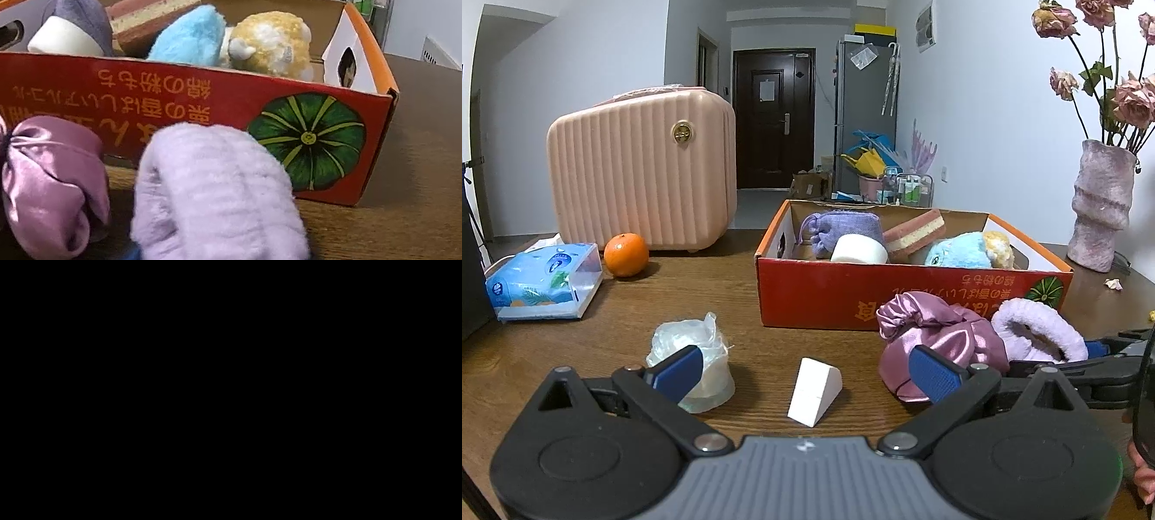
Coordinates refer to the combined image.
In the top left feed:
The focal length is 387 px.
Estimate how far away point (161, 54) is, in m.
0.218
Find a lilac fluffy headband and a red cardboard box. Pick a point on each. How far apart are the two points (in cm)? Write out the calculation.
Lilac fluffy headband: pixel (217, 233), depth ≈ 11.3 cm
Red cardboard box: pixel (165, 98), depth ≈ 18.8 cm
Offset in the image plane ≈ 5.8 cm
Depth offset = 18.8 - 11.3 = 7.5 cm
Straight-line distance = sqrt(offset in the image plane^2 + depth offset^2) = sqrt(5.8^2 + 7.5^2) = 9.5 cm
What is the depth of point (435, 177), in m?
0.234
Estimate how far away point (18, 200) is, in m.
0.137
